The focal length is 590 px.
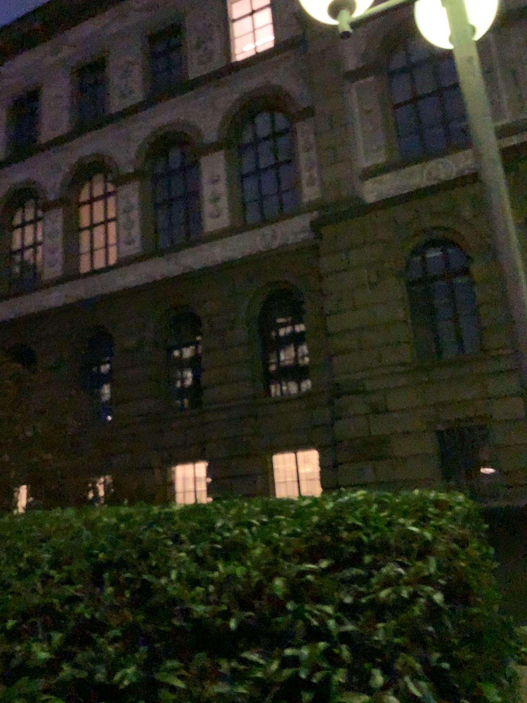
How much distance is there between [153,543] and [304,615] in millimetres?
796

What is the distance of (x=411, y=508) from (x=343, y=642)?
33.5 inches

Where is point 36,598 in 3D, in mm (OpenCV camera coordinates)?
(-743, 834, 1933)

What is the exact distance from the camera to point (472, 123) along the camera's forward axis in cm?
284

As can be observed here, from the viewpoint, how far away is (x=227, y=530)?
221cm

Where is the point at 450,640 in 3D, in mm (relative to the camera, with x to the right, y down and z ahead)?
(511, 804, 1603)

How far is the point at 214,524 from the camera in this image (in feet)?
7.50

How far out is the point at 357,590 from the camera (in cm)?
170

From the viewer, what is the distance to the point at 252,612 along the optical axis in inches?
68.3

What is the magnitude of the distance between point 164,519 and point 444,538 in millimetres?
1127

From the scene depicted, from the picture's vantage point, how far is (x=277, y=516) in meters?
2.27

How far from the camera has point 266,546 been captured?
2012 mm

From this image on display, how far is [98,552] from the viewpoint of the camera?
2.18 metres

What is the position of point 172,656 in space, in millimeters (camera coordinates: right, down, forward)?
(-250, 873, 1648)

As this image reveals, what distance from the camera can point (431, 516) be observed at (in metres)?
2.18
